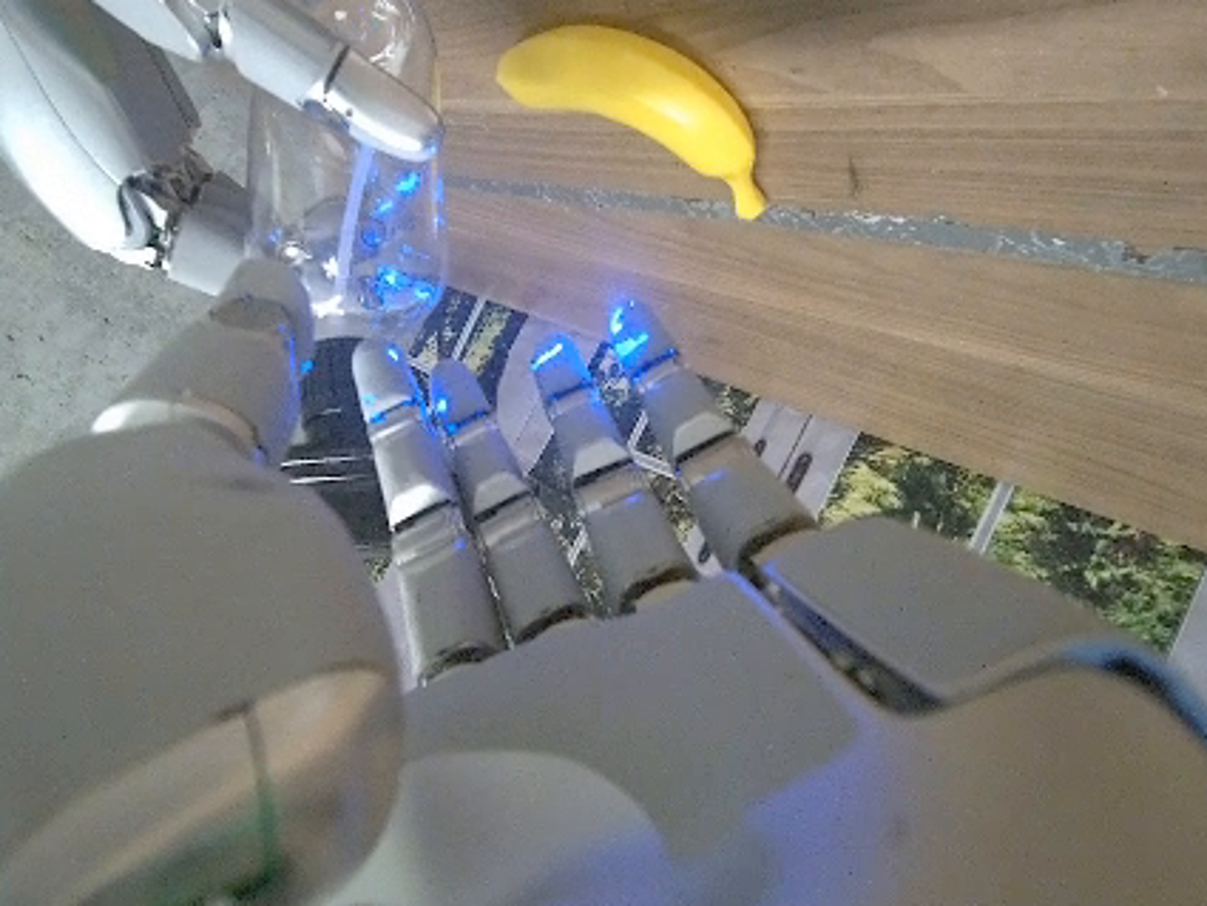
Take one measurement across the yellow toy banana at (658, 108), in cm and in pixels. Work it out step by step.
Physical span ≈ 13.1 cm
Opposite edges: (526, 40), (753, 157)
Span in pixels = √((753 − 526)² + (157 − 40)²) = 255 px
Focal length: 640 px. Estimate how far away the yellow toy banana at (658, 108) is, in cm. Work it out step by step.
Depth = focal length × physical span ÷ span in pixels = 640 × 13.1 ÷ 255 = 32.9 cm
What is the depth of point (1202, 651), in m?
0.39
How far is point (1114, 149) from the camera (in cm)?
22.3
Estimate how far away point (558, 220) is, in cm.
55.1
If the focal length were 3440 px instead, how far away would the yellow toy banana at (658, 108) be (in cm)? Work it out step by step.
Depth = focal length × physical span ÷ span in pixels = 3440 × 13.1 ÷ 255 = 176.7 cm
